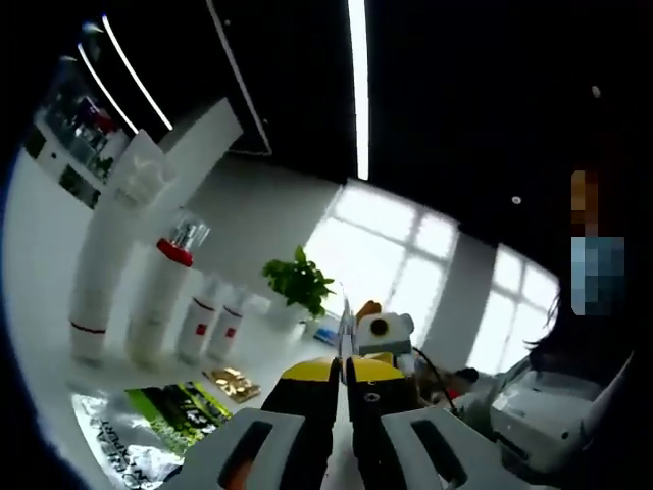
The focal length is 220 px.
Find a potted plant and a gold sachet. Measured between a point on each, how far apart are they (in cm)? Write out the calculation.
Potted plant: at (298, 281), depth ≈ 102.6 cm
Gold sachet: at (230, 380), depth ≈ 22.8 cm
Gap in the image plane ≈ 6.8 cm
Depth gap = 102.6 - 22.8 = 79.8 cm
Total distance = sqrt(gap in the image plane^2 + depth gap^2) = sqrt(6.8^2 + 79.8^2) = 80.1 cm
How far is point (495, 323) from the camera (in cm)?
213.8
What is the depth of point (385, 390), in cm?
7.2
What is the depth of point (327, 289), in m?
1.078
